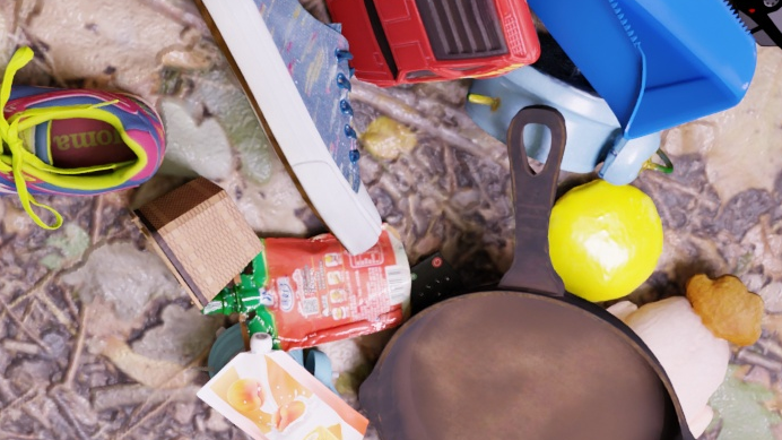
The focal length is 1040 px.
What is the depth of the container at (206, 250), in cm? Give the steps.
Endpoints: (161, 193), (231, 282)
True size ≈ 7.8 cm
Size in the image = sqrt((231 - 161)^2 + (282 - 193)^2) = 113 px
Distance = focal length * true size / size in the image = 1040 * 7.8 / 113 = 71.8 cm
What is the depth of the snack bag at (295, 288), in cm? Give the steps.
Endpoints: (202, 309), (411, 291)
True size ≈ 15.3 cm
Size in the image = sqrt((411 - 202)^2 + (309 - 291)^2) = 210 px
Distance = focal length * true size / size in the image = 1040 * 15.3 / 210 = 75.8 cm
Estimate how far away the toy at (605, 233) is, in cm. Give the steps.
Endpoints: (600, 179), (600, 302)
True size ≈ 9.2 cm
Size in the image = 302 - 179 = 123 px
Distance = focal length * true size / size in the image = 1040 * 9.2 / 123 = 77.8 cm
